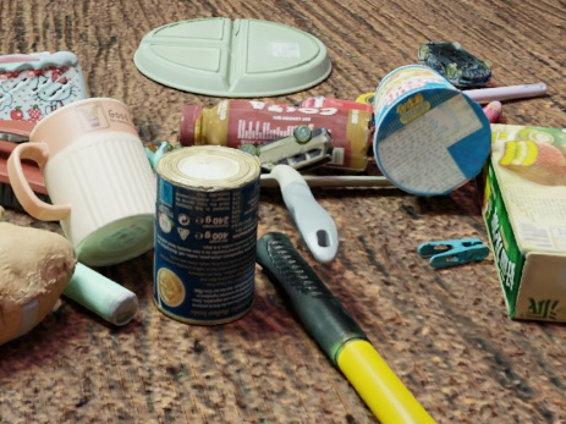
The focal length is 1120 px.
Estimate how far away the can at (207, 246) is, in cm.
80.6
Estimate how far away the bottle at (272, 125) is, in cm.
104.1
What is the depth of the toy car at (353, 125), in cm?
108.9
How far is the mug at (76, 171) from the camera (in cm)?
85.5
